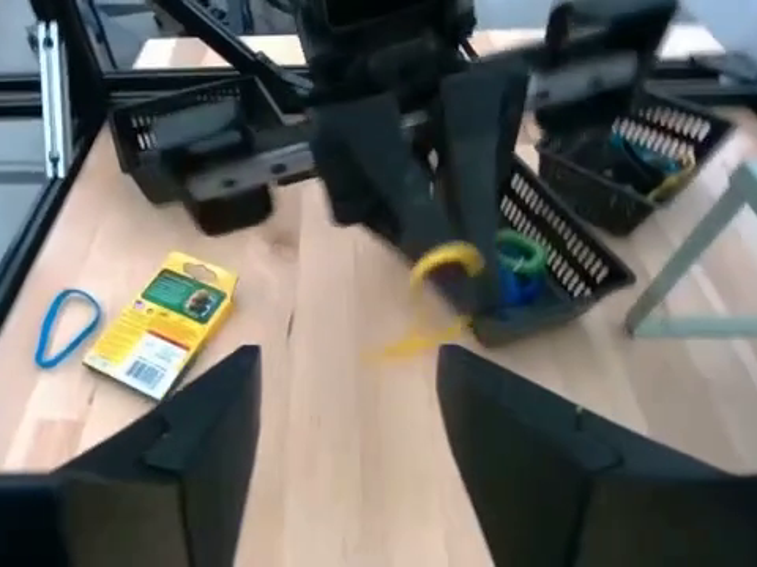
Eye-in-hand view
Please tell me the depth of the yellow crayon box as seen from the camera.
[a] 175 mm
[b] 376 mm
[c] 807 mm
[d] 81 mm
[b]
How long is the yellow crayon box?
[a] 113 mm
[b] 79 mm
[a]
